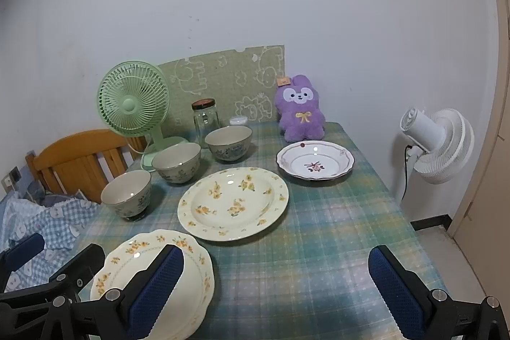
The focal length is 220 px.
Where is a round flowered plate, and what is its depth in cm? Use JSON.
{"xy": [308, 159], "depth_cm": 53.9}
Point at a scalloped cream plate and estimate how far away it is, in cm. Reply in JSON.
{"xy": [232, 203], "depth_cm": 42.6}
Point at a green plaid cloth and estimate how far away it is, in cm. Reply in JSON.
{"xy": [298, 311], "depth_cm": 25.0}
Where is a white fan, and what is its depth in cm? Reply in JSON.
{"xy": [442, 136], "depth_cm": 58.3}
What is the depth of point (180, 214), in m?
0.369
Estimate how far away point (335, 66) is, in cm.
65.5
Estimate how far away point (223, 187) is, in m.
0.458
